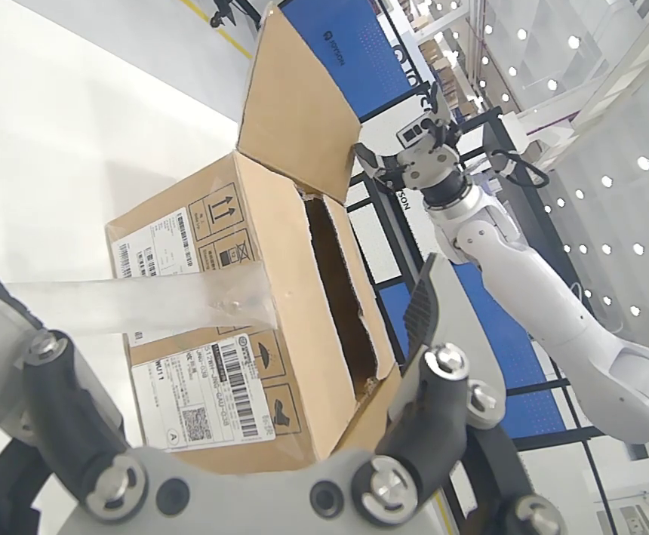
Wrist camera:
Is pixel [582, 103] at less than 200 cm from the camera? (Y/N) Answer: N
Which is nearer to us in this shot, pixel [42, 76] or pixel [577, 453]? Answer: pixel [42, 76]
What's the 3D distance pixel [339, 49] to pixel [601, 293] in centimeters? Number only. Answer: 485
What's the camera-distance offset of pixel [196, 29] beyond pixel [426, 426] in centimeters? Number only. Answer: 207
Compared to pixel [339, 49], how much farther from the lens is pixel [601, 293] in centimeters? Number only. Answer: 228
